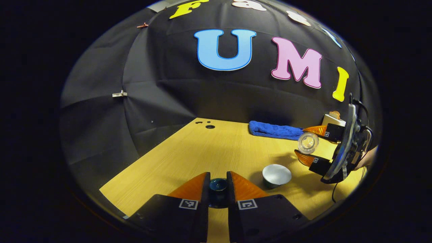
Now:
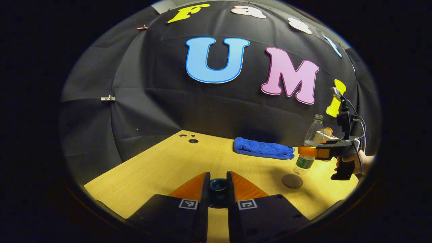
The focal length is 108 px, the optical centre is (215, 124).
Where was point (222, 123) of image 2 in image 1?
[237, 108]
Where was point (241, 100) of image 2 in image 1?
[253, 85]
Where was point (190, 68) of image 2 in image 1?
[202, 58]
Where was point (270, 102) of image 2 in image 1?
[280, 86]
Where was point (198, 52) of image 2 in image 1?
[208, 43]
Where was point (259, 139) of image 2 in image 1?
[272, 122]
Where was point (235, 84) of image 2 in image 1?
[246, 71]
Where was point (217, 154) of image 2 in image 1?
[235, 137]
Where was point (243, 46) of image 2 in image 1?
[251, 36]
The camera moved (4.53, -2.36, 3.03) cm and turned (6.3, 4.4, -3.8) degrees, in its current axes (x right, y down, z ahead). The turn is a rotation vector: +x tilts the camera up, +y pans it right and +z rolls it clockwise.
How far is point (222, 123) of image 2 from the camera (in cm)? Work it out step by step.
Match in image 1: (237, 108)
Lens distortion: small
Without the rotation = (237, 108) rotated by (-6.3, -4.4, 3.8) degrees = (229, 121)
Parallax in x = 229 - 222 = 7 px, too small to triangulate
Depth ≈ 61.2 cm
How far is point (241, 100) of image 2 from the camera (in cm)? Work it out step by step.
Match in image 1: (253, 85)
Lens distortion: too large to triangulate
Depth ≈ 52.6 cm
